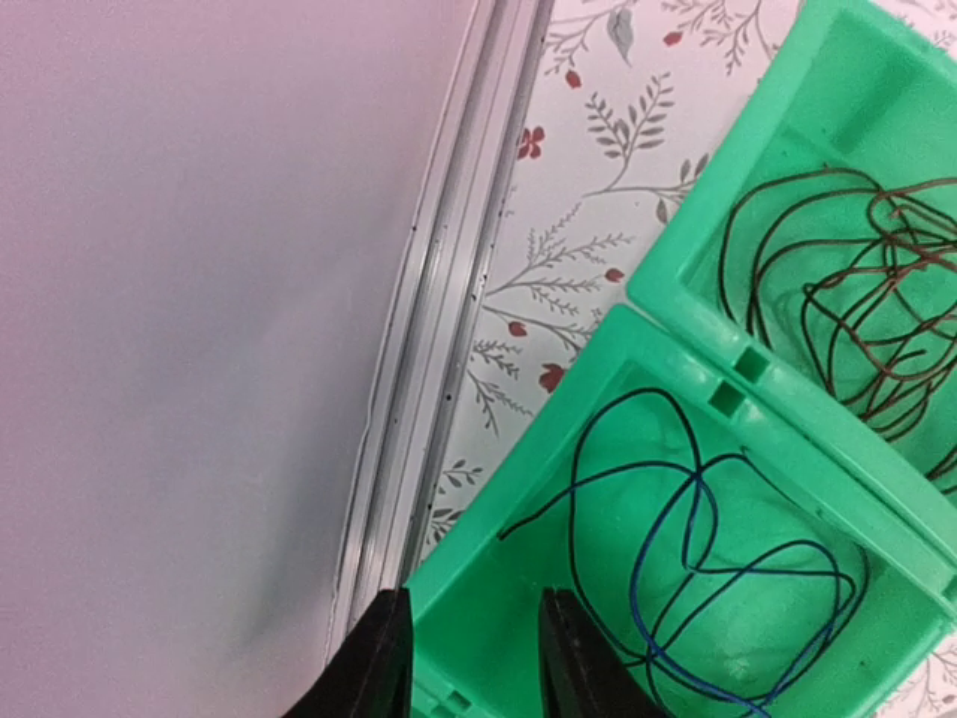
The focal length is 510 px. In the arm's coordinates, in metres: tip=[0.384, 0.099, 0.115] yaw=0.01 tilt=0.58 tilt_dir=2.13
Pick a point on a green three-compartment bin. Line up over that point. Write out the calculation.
Green three-compartment bin: pixel (856, 93)
Spot straight below the gripper: (563, 494)
Offset right in the image: about 0.110 m
Offset up in the image: about 0.136 m
Image right, in the arm's axes = (cos(yaw), sin(yaw)) = (cos(0.01), sin(0.01)) = (1.000, 0.010)
Image up, in the arm's axes = (-sin(yaw), cos(yaw)) = (-0.010, 1.000)
Move = offset right * image right + offset up * image up = 0.110 * (1.000, 0.010) + 0.136 * (-0.010, 1.000) = (0.109, 0.137) m
New position = tip + move = (0.384, 0.099) + (0.109, 0.137) = (0.493, 0.236) m
Length of the move = sqrt(0.109^2 + 0.137^2) = 0.175 m
Lined up already (within 0.02 m)? 0.175 >= 0.02, so no
